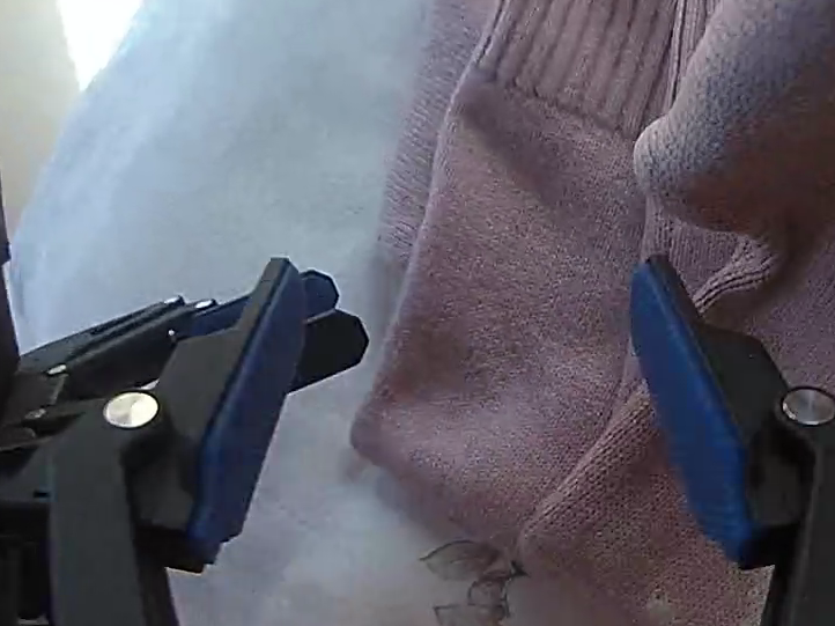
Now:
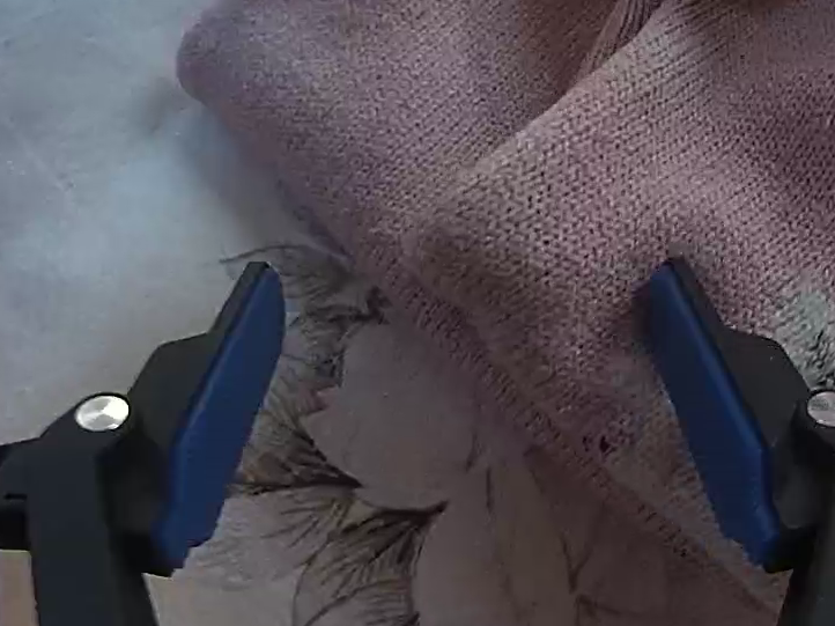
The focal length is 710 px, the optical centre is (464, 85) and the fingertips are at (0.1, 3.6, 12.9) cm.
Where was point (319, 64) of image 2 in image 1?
[442, 442]
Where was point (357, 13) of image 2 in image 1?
[457, 406]
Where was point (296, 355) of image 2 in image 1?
[481, 604]
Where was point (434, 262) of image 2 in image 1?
[539, 555]
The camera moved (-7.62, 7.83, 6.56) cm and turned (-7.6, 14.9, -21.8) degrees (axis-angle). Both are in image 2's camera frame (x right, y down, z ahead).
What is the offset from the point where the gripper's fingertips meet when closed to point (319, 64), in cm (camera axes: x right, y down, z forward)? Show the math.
Match in image 1: (442, 442)
Lens distortion: too large to triangulate
Depth ≈ 15.8 cm
Right of the camera = (x - centre x) · depth / focal length = (319 - 464) · 15.8 / 710 = -3.2 cm
Down from the camera = (y - centre y) · depth / focal length = (64 - 85) · 15.8 / 710 = -0.5 cm
From the fingertips = (right, down, depth) - fingertips = (-3.2, -0.5, 15.8) - (0.1, 3.6, 12.9) = (-3.3, -4.1, 2.9) cm
Between the fingers? no
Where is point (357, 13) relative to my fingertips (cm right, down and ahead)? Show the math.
Match in image 1: (457, 406)
Lens distortion: too large to triangulate
Depth ≈ 16.0 cm
Right of the camera = (x - centre x) · depth / focal length = (357 - 464) · 16.0 / 710 = -2.4 cm
Down from the camera = (y - centre y) · depth / focal length = (13 - 85) · 16.0 / 710 = -1.6 cm
From the fingertips = (right, down, depth) - fingertips = (-2.4, -1.6, 16.0) - (0.1, 3.6, 12.9) = (-2.5, -5.2, 3.1) cm
Between the fingers? no
